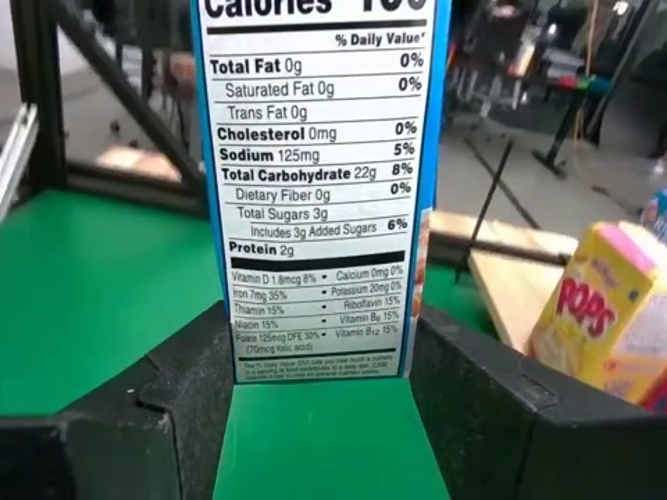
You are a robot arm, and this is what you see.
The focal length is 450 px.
1. From where this photo was taken, how far away is the point at [371, 284]? Tell me briefly.
Roughly 9.5 cm.
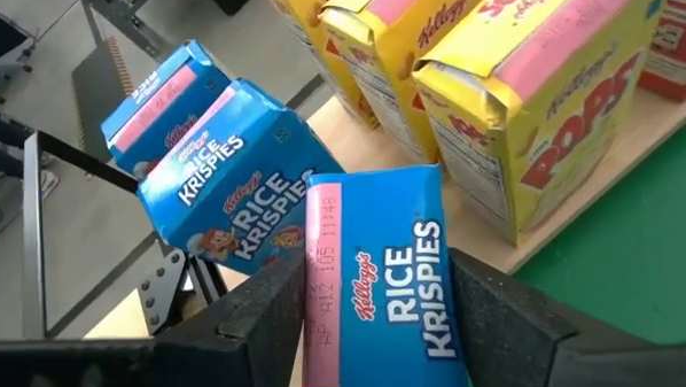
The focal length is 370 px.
2. From where this photo was taken, how far away is the point at [489, 283]? Tell me briefly.
Roughly 8.0 cm.
